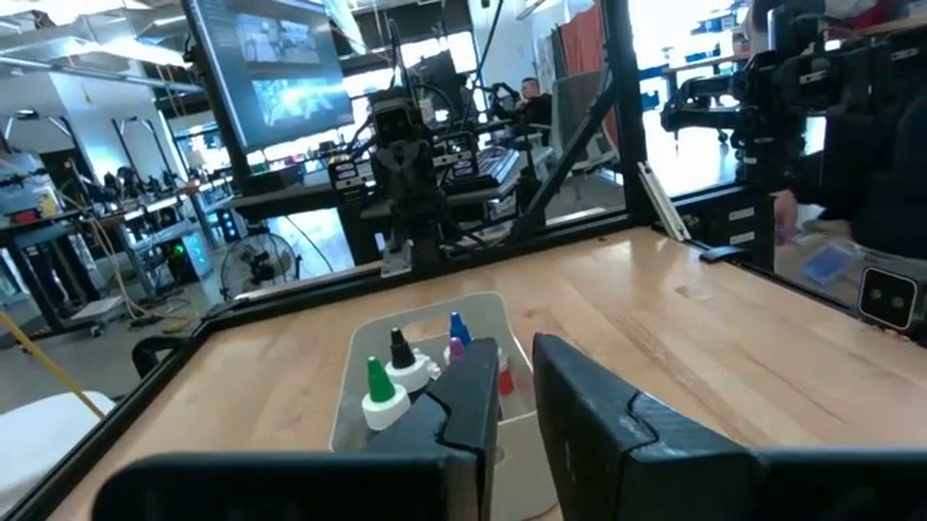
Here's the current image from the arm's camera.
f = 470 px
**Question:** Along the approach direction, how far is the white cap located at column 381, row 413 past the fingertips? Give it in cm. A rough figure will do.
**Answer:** Roughly 13 cm.

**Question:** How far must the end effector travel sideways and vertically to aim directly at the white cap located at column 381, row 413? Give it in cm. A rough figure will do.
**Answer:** 6 cm to the left, 12 cm down.

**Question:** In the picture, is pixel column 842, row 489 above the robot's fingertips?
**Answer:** No.

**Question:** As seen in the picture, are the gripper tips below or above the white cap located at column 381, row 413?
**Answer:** Above.

